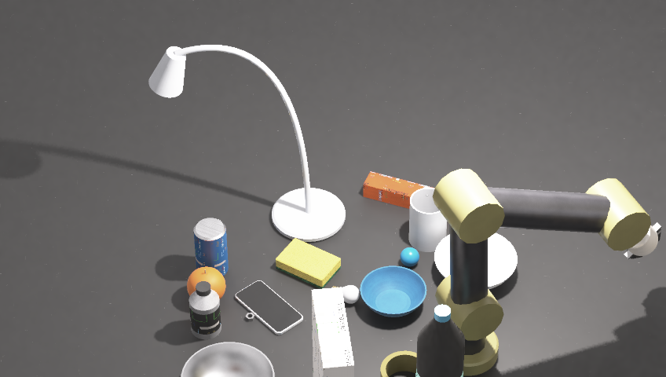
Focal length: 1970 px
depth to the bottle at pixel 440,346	3.59 meters
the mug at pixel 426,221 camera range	4.06 meters
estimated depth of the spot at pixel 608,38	4.63 meters
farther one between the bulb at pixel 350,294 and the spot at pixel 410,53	The spot at pixel 410,53
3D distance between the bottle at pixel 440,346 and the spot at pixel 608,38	1.30 meters
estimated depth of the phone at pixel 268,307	3.99 meters
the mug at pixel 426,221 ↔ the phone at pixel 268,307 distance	0.37 meters
